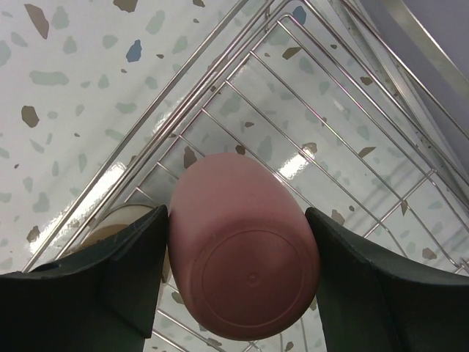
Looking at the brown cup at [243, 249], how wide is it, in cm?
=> around 5.5 cm
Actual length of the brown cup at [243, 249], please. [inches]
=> around 3.6 in
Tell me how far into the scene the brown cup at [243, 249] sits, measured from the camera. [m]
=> around 0.102 m
